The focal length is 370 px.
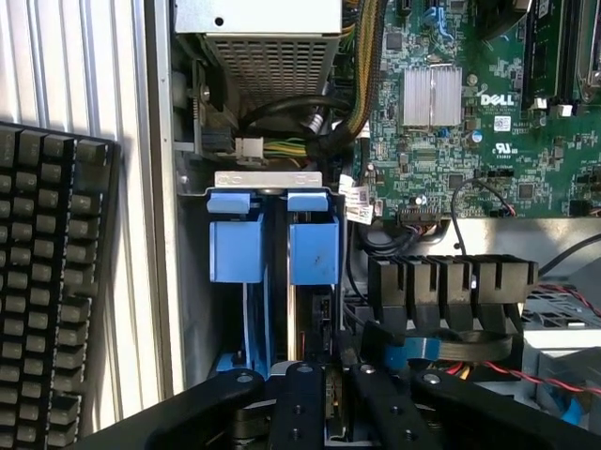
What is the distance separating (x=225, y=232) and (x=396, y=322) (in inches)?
4.98

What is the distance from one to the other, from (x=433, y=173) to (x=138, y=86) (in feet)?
0.82

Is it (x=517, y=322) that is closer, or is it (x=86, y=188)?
(x=517, y=322)

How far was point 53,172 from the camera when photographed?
0.27 m

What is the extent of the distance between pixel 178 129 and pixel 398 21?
21.4cm

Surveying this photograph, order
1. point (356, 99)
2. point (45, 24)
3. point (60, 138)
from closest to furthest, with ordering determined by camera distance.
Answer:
point (356, 99) → point (60, 138) → point (45, 24)

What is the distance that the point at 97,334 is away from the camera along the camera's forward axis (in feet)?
1.03

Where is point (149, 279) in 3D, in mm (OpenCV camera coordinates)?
(-132, 44, 323)

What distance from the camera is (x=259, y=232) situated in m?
0.16

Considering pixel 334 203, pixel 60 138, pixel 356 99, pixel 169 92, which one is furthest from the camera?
pixel 60 138

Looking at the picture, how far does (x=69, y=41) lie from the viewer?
0.30 m

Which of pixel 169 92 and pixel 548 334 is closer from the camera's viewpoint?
pixel 169 92

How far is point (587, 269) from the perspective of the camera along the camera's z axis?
26.3 centimetres

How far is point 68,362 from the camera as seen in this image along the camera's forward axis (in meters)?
0.29

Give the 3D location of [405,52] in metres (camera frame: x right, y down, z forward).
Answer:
(0.081, -0.136, 0.282)

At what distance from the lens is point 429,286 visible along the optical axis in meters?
0.23

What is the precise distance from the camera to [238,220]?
6.23 inches

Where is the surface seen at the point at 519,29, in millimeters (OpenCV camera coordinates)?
(170, -155, 282)

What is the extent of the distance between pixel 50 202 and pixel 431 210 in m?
0.29

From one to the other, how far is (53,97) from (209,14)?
23.7 cm

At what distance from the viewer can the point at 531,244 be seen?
313 mm

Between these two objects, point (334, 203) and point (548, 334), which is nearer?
point (334, 203)

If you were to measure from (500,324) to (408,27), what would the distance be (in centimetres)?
22.4
